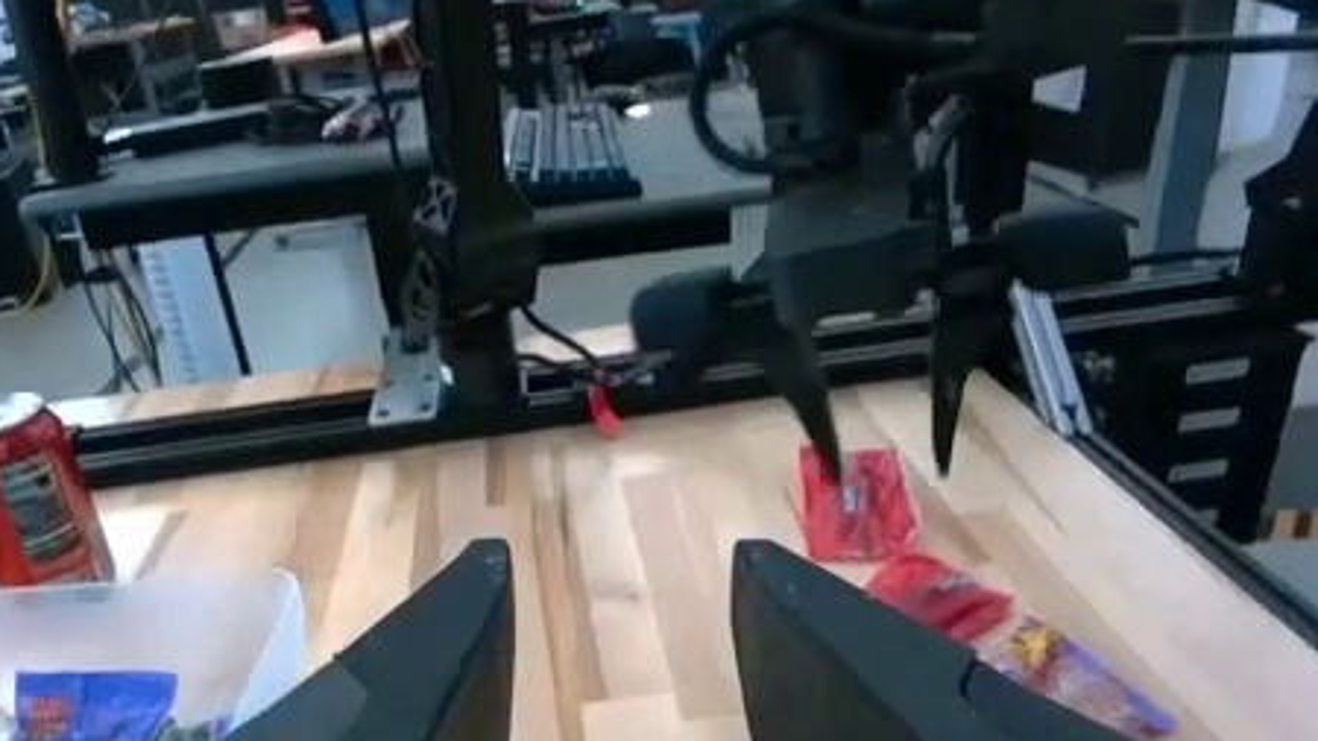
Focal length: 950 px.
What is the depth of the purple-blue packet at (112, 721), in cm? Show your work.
Physical size: about 6.6 cm
Edge pixels: (19, 721), (165, 721)
Apparent size = 165 - 19 = 146 px
Distance = focal length * physical size / apparent size = 950 * 6.6 / 146 = 42.9 cm
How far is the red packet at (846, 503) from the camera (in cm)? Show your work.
Physical size: about 6.0 cm
Edge pixels: (803, 503), (912, 503)
Apparent size = 912 - 803 = 109 px
Distance = focal length * physical size / apparent size = 950 * 6.0 / 109 = 52.3 cm
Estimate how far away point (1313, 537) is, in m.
1.732
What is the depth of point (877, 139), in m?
0.350
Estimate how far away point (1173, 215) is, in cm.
234.9
